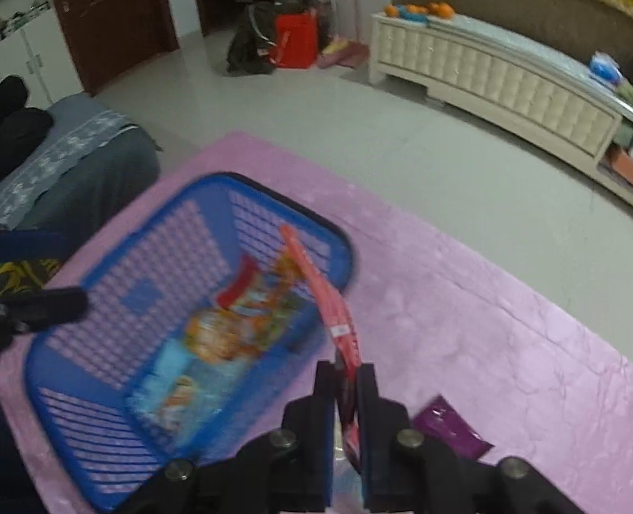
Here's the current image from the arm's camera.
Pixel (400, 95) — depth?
about 1371 millimetres
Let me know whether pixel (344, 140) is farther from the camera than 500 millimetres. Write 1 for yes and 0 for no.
1
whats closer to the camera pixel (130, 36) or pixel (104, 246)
pixel (104, 246)
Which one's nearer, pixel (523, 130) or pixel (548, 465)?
pixel (548, 465)
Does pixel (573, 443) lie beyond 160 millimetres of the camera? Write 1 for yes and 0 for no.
1
